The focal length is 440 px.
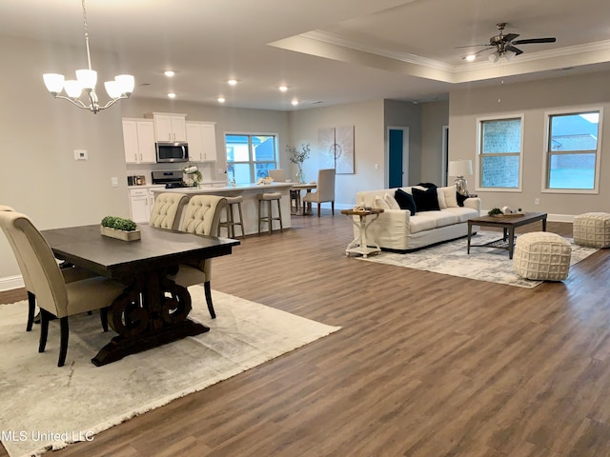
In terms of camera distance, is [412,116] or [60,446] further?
[412,116]

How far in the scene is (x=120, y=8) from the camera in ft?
12.8

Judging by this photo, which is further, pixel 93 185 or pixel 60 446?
pixel 93 185

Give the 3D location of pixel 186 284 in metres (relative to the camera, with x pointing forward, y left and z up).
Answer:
(3.47, 0.93, -0.44)

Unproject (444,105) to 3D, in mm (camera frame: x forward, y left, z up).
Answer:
(11094, -3487, 3082)

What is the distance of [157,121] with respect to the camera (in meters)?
9.15

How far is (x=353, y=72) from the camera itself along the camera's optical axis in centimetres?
704

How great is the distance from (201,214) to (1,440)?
2115 millimetres

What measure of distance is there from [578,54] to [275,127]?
7.16m

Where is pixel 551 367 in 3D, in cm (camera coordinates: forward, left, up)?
(270, -149, -85)

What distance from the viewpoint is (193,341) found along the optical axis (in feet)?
10.5

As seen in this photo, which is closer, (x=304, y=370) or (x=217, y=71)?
(x=304, y=370)

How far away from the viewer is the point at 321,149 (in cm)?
1166

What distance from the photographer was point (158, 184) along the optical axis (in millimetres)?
9445

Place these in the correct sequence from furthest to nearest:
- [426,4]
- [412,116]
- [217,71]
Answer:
1. [412,116]
2. [217,71]
3. [426,4]

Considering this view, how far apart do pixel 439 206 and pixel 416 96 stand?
4146mm

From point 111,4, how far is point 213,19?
913mm

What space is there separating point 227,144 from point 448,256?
6949mm

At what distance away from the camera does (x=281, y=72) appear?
6.89 m

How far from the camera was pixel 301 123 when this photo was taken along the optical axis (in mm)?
12086

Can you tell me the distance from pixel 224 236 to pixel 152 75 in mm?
2761

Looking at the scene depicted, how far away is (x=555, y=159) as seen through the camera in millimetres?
8398

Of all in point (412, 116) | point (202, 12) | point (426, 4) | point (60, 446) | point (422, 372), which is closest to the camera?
point (60, 446)
